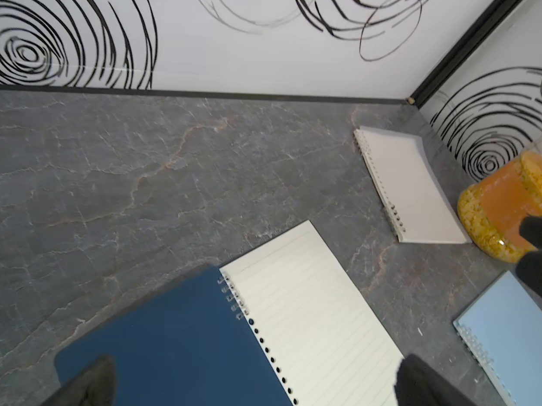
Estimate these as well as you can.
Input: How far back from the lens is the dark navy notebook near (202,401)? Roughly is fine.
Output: 25 cm.
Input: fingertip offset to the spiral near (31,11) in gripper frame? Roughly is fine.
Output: 25 cm left / 12 cm up / 31 cm forward.
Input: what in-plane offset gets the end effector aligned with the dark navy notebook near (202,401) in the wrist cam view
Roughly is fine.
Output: 5 cm left / 17 cm down.
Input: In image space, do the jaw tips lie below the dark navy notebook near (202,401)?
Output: No.
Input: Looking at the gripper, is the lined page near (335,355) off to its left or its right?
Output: Right.
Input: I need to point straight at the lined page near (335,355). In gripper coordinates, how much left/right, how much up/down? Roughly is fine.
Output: 8 cm right / 19 cm down.
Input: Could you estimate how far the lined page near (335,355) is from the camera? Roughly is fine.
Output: 31 cm.
